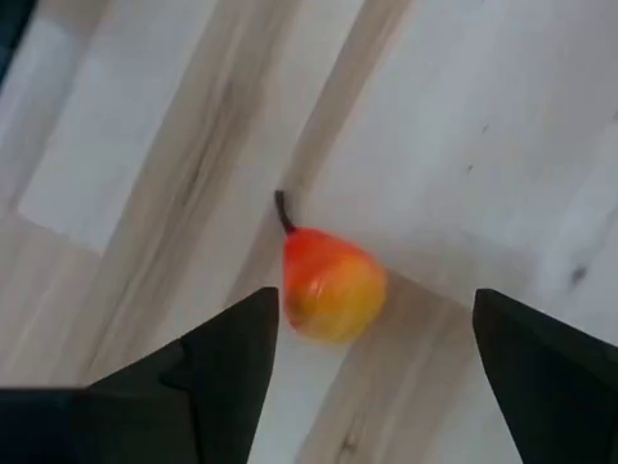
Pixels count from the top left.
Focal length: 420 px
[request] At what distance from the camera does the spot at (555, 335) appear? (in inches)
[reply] 2.8 in
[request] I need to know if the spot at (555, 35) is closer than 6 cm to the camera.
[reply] no
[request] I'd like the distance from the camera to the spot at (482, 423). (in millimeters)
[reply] 133 mm
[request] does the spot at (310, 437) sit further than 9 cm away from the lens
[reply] yes
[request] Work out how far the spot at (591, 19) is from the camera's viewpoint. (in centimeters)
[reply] 12.5 cm
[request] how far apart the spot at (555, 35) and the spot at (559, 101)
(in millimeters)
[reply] 21 mm
